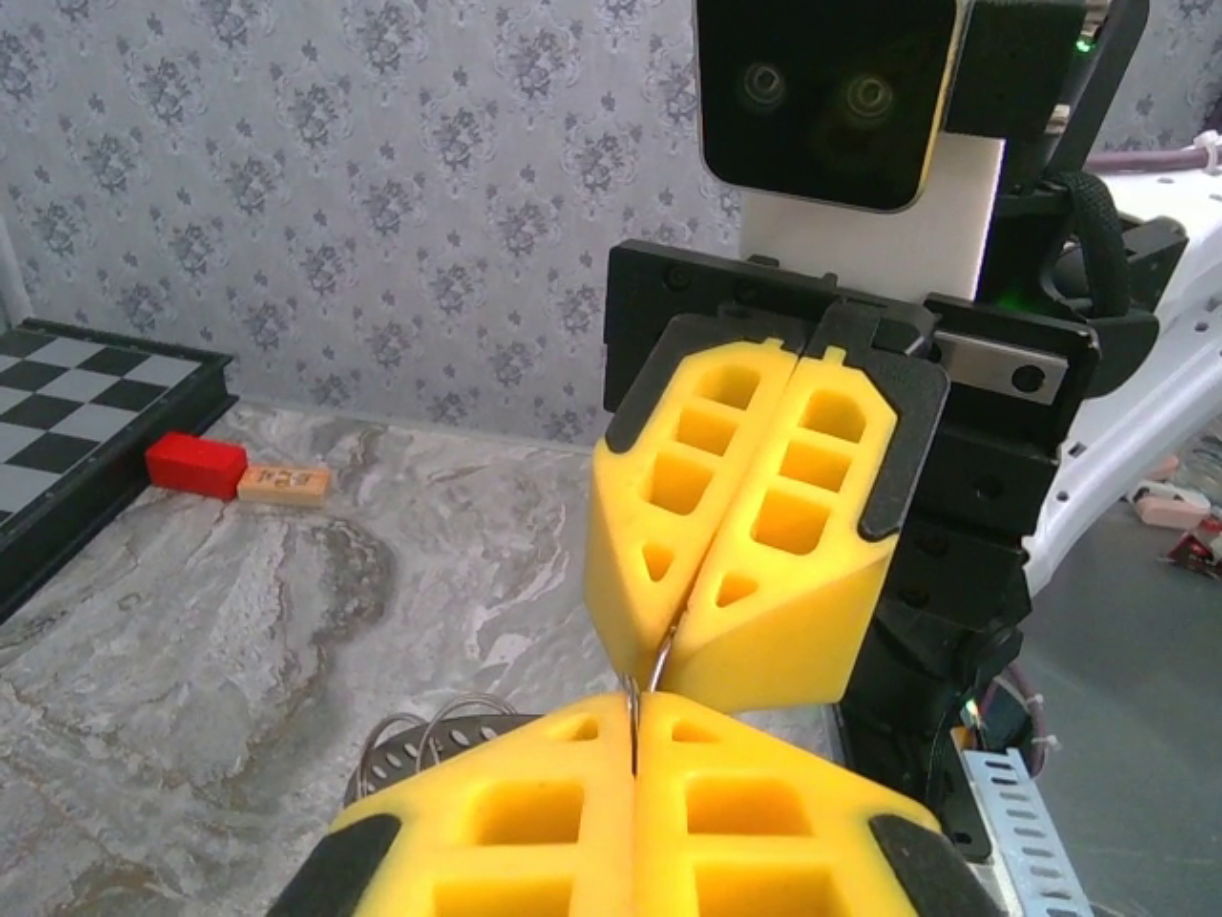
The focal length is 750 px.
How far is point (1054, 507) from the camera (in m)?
0.378
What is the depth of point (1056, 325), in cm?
14.7
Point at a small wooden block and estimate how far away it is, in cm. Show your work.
Location: (277, 486)
Edge pixels: (239, 483), (327, 488)
Span in pixels = sqrt((327 - 239)^2 + (488 - 483)^2) = 88 px
Real span ≈ 6.2 cm
Depth = focal length * real span / span in pixels = 750 * 6.2 / 88 = 52.8 cm
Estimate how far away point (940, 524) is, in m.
0.163
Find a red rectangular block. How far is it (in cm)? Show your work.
Location: (184, 463)
Edge pixels: (145, 454), (240, 474)
Span in pixels = sqrt((240 - 145)^2 + (474 - 454)^2) = 97 px
Real span ≈ 6.7 cm
Depth = focal length * real span / span in pixels = 750 * 6.7 / 97 = 51.8 cm
